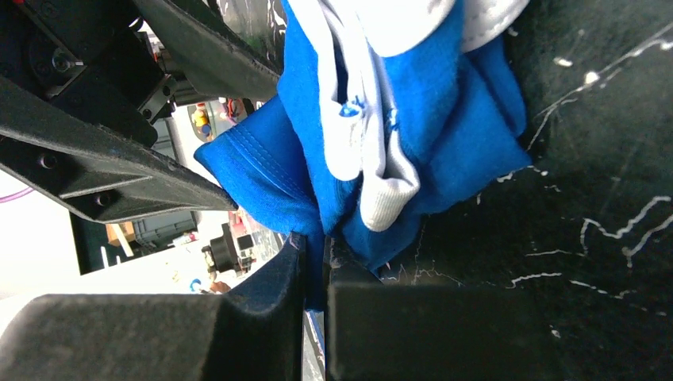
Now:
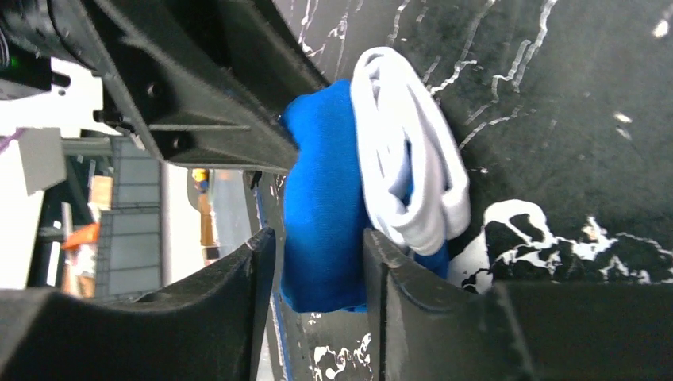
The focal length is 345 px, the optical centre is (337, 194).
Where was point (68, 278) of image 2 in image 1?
hidden
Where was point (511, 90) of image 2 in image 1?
[618, 256]
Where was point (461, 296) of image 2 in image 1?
on the gripper
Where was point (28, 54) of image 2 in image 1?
out of view
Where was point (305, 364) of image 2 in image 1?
hidden
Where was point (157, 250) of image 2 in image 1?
hidden
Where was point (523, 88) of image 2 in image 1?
[644, 269]
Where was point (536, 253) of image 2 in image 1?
out of view
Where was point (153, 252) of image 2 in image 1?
hidden
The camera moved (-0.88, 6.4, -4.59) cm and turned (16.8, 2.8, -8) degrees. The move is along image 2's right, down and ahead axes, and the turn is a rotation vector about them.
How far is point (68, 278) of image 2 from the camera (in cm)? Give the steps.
Same point in image 1: hidden, so can't triangulate
Depth by eye ≈ 220.5 cm
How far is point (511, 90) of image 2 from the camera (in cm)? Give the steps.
Same point in image 1: (618, 256)
Lens distortion: small
Corrected for the turn = (618, 256) rotated by (-16.8, -2.8, 8) degrees = (603, 407)
Disparity in y = 407 − 90 = 317 px
Pixels from centre = 407 − 194 = 213 px
Depth = (focal length × move down − pixels from centre × move ahead) ÷ disparity = (345 × 6.4 − 213 × (-4.59)) ÷ 317 = (2208 − (-977.67)) ÷ 317 = 3185.67 ÷ 317 = 10.0 cm
